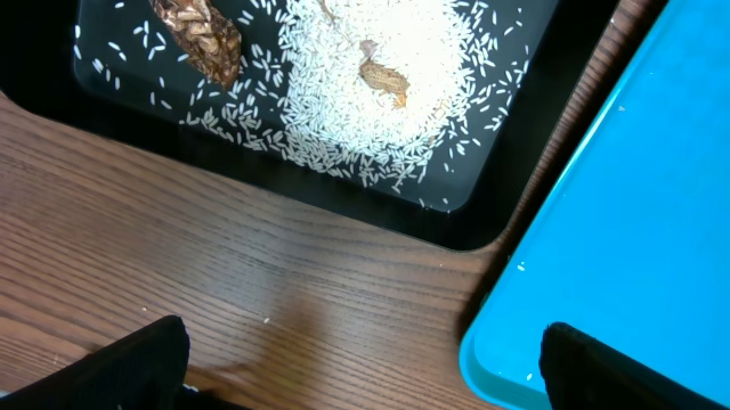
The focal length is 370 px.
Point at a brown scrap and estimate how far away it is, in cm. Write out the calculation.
Location: (207, 34)
Edges: (182, 48), (226, 19)
Span in the image = sqrt((226 - 182)^2 + (48 - 19)^2) = 53 px
True span: about 2.8 cm
Depth = focal length * true span / span in the image = 370 * 2.8 / 53 = 19.5 cm
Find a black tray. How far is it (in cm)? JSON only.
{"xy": [41, 80], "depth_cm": 18.9}
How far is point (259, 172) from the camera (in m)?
0.207
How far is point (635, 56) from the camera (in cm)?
20.3
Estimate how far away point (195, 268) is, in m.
0.251
